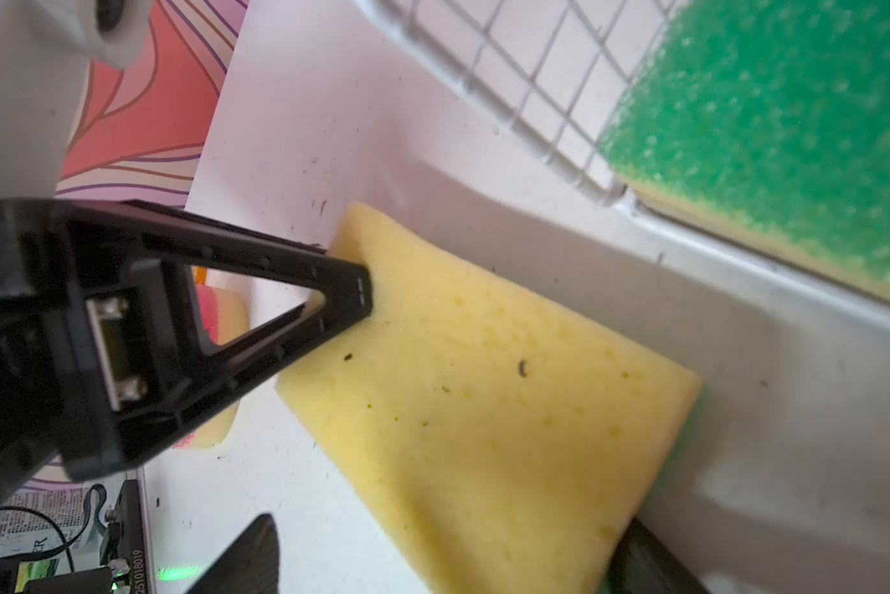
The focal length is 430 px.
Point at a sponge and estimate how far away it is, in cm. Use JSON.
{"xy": [478, 407], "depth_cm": 11.6}
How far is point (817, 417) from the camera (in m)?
0.079
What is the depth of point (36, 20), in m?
0.113
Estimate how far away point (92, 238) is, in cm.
11.3
